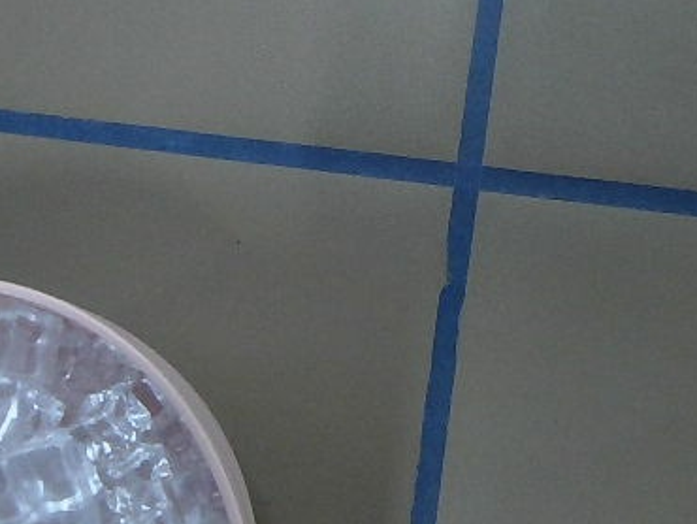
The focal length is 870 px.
- How far back from the lens is the surface at <424, 404> in m?
= 0.350
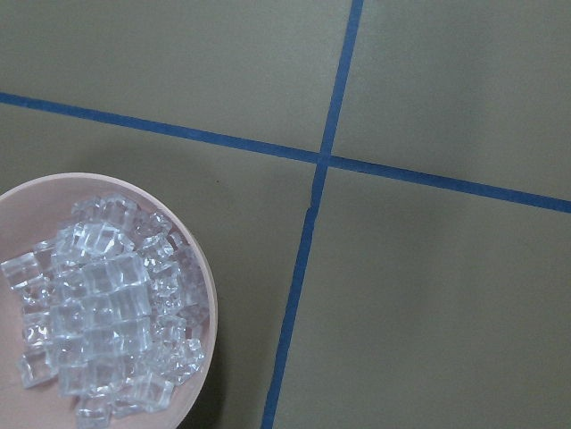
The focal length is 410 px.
- How far back from the lens is the surface at <228, 49> in m?
= 0.383
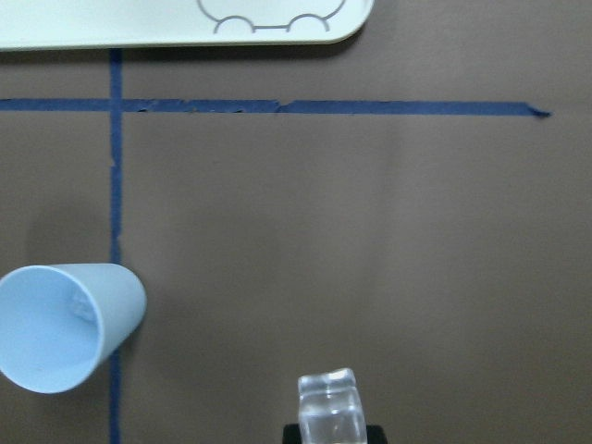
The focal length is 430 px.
- How far back from the lens is the surface at <217, 373> in m?
= 0.330
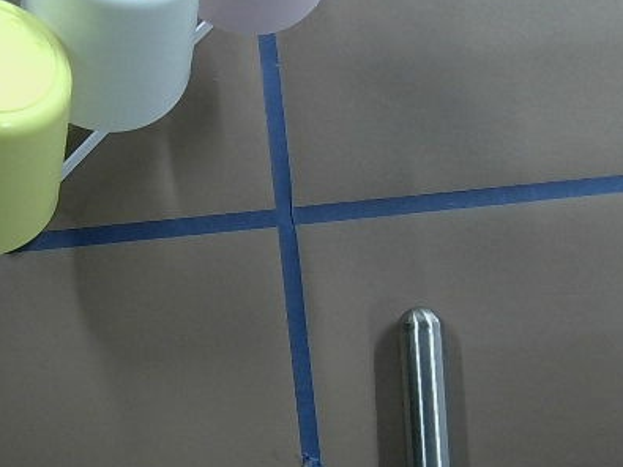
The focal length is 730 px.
- How far back from the lens is the surface at <193, 433> in m?
= 0.380
